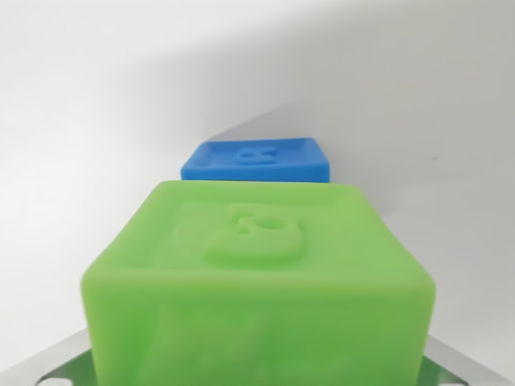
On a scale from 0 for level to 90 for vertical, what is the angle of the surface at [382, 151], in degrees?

0

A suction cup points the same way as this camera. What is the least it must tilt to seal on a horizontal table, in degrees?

17

